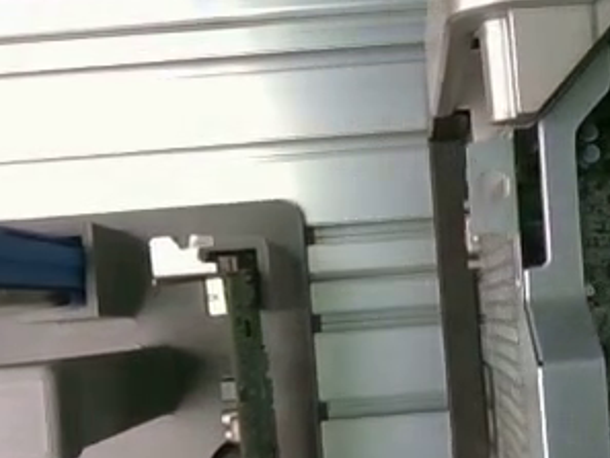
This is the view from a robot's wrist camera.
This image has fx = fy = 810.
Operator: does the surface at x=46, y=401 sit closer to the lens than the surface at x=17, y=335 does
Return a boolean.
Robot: true
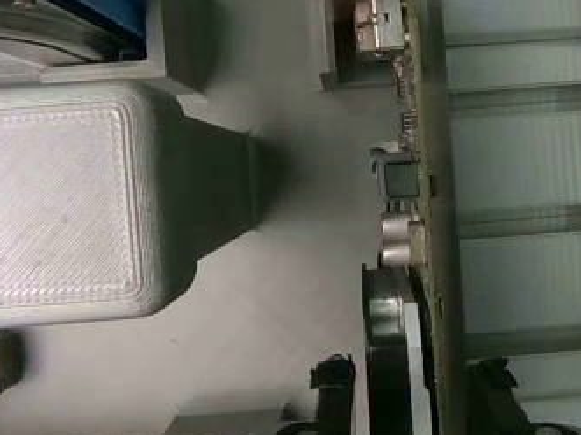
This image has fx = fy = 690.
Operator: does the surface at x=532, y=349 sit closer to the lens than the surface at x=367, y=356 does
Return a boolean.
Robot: false
